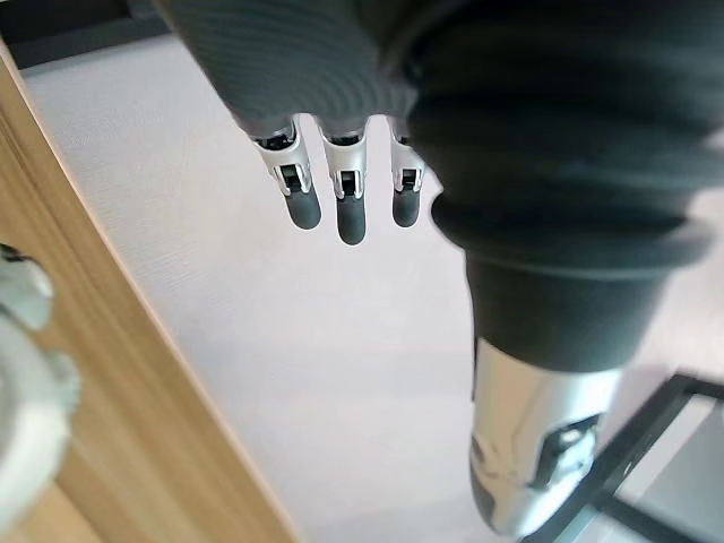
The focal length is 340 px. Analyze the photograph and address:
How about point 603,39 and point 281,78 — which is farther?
point 281,78

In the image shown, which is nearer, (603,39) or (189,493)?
(603,39)

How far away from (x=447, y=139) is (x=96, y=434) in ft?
0.577

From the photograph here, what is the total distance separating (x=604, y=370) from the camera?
0.051m

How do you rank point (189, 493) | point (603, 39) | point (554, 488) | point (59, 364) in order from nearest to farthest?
point (603, 39), point (554, 488), point (59, 364), point (189, 493)

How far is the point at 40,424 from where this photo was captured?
0.074m

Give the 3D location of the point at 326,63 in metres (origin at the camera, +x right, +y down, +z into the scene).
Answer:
(-0.008, -0.039, 0.061)

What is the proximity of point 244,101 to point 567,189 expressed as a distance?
0.067 meters

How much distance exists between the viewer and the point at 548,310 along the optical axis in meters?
0.048

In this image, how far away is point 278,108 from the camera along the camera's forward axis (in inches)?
2.99

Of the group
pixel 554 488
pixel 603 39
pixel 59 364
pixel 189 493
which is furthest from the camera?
pixel 189 493

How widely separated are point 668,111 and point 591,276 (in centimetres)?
2.0

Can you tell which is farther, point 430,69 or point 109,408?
point 109,408

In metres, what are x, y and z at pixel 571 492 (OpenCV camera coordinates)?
(0.229, 0.246, 0.393)

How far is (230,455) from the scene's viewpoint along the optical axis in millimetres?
163

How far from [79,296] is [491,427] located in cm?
16.2

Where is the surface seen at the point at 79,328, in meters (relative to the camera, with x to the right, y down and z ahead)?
(-0.120, 0.020, 0.138)

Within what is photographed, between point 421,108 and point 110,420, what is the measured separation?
171mm

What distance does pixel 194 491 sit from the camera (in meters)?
0.155

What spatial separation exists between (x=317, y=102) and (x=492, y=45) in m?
0.043

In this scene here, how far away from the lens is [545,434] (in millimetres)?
57

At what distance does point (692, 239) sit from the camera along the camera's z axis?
4.3 cm

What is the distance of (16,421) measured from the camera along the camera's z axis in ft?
0.218
